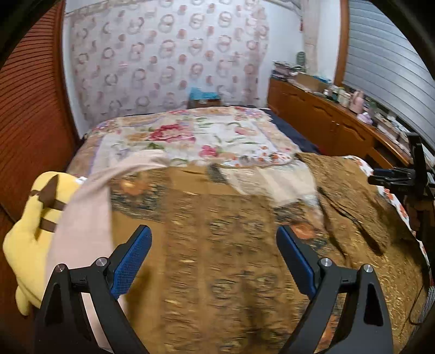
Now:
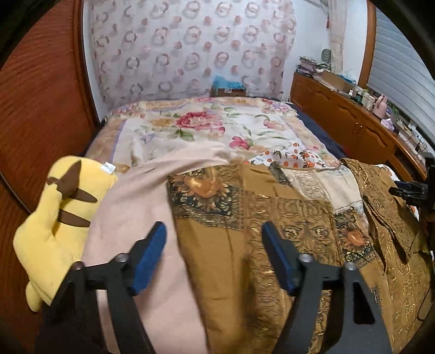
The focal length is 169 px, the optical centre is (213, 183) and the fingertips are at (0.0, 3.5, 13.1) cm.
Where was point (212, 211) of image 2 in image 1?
[139, 207]
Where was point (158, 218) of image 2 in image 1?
[100, 214]
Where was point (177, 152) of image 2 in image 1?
[123, 161]
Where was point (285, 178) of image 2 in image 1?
[221, 176]
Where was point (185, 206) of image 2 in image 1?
[116, 202]
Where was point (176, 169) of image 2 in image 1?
[116, 175]
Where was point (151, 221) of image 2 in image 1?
[96, 219]
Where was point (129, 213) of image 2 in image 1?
[81, 213]
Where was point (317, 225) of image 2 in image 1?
[251, 219]
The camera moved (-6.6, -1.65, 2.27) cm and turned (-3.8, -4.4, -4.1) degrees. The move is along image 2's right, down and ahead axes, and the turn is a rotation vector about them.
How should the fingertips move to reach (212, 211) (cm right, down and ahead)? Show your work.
In image 1: (139, 207)
Lens distortion: too large to triangulate
Depth: about 14.7 cm
Right of the camera = (x - centre x) * depth / focal length = (212 - 213) * 14.7 / 169 = -0.1 cm
Down from the camera = (y - centre y) * depth / focal length = (211 - 183) * 14.7 / 169 = 2.4 cm
From the fingertips = (right, down, depth) - fingertips = (-0.1, 2.4, 14.7) - (0.0, 3.5, 13.1) = (-0.1, -1.1, 1.6) cm
Between the fingers? no
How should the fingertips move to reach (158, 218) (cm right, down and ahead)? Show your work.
In image 1: (100, 214)
Lens distortion: too large to triangulate
Depth: about 14.3 cm
Right of the camera: about -4.9 cm
Down from the camera: about 3.1 cm
From the fingertips = (right, down, depth) - fingertips = (-4.9, 3.1, 14.3) - (0.0, 3.5, 13.1) = (-4.9, -0.4, 1.2) cm
Between the fingers? maybe
